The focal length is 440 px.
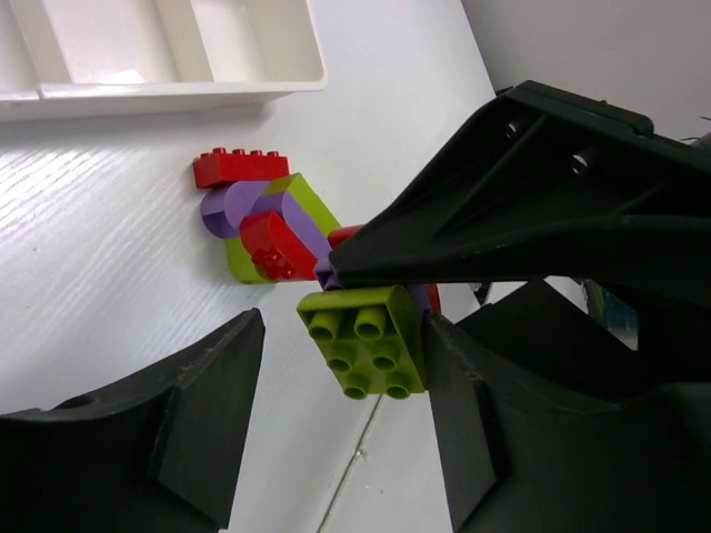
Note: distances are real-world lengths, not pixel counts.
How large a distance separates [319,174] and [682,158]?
34.2 centimetres

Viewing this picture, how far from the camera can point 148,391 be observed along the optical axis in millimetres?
82

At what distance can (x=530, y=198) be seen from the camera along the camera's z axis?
0.402ft

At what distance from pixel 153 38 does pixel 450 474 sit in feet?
1.049

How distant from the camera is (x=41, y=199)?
24.0 centimetres

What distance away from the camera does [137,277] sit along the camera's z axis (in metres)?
0.278

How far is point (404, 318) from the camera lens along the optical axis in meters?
0.141

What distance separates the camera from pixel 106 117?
267mm

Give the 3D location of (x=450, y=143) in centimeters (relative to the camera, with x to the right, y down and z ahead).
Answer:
(3.0, -4.0, 14.3)

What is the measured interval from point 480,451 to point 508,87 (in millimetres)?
836

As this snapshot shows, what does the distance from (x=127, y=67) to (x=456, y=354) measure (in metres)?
0.286

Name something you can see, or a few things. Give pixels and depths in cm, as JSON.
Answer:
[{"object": "green brick", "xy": [364, 339], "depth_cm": 13.5}]

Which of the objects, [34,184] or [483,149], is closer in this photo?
[483,149]

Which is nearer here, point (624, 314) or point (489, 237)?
point (489, 237)

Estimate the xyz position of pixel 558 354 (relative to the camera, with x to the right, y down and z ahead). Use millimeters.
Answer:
(76, 34, 166)

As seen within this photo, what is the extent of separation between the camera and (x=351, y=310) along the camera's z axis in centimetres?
14.1

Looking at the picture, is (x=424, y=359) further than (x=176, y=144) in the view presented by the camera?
No

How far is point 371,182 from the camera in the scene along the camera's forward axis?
469 mm
